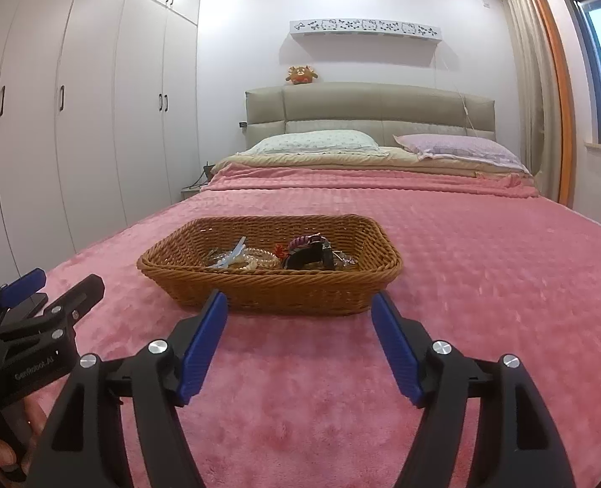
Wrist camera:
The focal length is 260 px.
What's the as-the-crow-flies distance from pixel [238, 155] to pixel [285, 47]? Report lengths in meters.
Roughly 1.146 meters in a straight line.
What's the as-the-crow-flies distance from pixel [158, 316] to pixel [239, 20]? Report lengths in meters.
Roughly 2.327 meters in a straight line.
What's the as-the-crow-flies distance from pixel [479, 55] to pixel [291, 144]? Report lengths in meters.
Roughly 1.853 meters in a straight line.
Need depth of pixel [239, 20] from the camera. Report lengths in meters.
Maybe 1.510 meters.
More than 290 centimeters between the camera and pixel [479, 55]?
No.
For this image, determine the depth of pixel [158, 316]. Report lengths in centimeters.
Pixel [158, 316] sits about 26.1 centimeters away.
